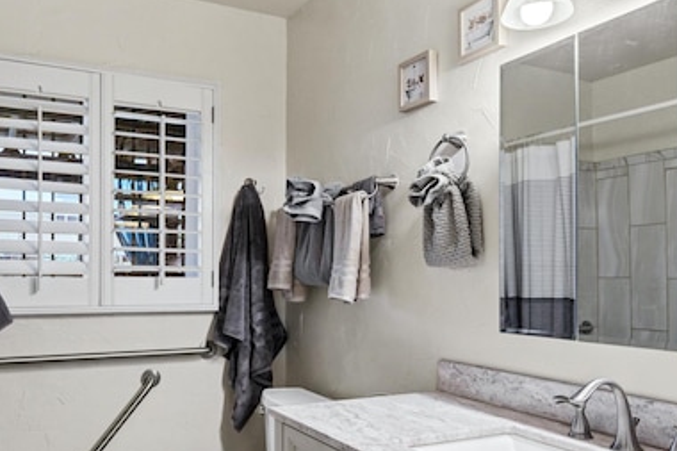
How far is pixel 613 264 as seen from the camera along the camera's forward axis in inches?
55.5

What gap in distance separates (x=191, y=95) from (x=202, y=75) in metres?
0.13

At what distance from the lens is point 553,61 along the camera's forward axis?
159 centimetres

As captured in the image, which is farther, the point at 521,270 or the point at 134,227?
the point at 134,227

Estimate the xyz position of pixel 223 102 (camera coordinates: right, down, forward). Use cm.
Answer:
(-50, -53, 266)

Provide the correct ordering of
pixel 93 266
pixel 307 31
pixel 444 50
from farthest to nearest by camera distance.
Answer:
pixel 307 31
pixel 93 266
pixel 444 50

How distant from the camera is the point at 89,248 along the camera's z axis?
226cm

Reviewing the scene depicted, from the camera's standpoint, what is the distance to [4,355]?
6.91 ft

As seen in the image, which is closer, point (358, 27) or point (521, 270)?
point (521, 270)

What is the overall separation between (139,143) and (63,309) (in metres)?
0.72

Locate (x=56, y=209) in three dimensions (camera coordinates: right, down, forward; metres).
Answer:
(-1.05, -0.06, 2.19)

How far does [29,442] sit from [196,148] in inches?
52.6

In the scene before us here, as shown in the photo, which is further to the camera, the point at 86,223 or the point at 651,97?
the point at 86,223

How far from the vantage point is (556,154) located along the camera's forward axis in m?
1.56

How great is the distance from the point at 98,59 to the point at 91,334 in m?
1.09

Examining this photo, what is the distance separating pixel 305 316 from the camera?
8.53ft

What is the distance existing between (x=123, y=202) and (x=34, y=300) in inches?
19.9

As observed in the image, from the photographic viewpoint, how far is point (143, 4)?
253 cm

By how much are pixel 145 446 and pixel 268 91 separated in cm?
162

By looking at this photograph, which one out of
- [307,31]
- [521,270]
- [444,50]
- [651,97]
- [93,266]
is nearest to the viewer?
[651,97]

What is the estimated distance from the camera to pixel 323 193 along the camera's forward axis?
88.7 inches

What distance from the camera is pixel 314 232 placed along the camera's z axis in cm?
228

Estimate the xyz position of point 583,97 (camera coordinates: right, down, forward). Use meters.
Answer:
(0.56, -0.29, 1.52)
